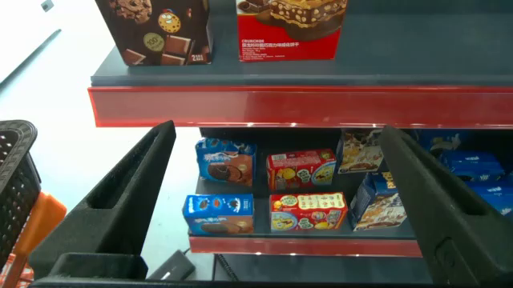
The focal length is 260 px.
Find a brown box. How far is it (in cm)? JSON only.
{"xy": [159, 28], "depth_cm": 23.5}
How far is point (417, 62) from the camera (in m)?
0.255
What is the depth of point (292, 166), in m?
0.590
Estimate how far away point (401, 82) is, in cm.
23.7
